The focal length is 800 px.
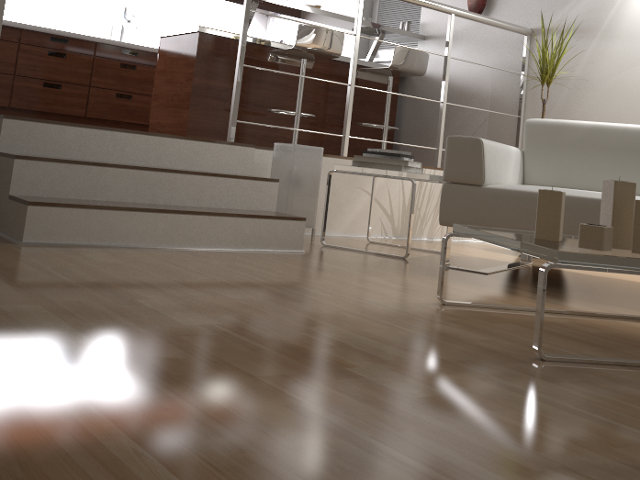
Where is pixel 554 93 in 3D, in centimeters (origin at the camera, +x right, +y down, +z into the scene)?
(158, -97, 531)

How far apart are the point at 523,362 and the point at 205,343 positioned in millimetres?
707

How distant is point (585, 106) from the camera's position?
511 cm

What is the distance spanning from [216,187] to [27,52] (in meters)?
3.56

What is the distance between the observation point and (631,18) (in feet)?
15.8

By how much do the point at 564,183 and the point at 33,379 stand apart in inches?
117

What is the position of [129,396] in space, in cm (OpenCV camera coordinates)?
(-30, 24, 134)

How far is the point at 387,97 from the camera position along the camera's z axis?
19.3 ft

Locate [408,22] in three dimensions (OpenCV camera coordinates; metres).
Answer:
(0.72, -1.75, 6.35)

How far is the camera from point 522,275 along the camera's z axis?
3.64 metres

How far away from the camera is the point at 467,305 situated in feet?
8.51

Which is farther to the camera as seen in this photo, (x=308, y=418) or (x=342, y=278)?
(x=342, y=278)

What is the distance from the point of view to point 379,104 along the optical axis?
6.37m

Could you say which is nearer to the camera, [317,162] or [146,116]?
[317,162]

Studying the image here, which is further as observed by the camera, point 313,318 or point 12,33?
point 12,33

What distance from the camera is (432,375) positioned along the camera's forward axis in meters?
1.67

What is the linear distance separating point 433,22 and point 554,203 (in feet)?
14.3

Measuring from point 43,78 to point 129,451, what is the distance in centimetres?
592

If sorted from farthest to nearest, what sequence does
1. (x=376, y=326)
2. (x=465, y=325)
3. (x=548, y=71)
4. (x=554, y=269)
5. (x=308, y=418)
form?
(x=548, y=71) > (x=554, y=269) > (x=465, y=325) > (x=376, y=326) > (x=308, y=418)

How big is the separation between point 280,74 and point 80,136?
2.55m

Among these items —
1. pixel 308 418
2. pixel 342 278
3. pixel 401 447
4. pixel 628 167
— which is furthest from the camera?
pixel 628 167

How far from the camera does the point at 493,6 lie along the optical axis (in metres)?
5.74

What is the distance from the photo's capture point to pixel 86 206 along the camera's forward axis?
3023mm
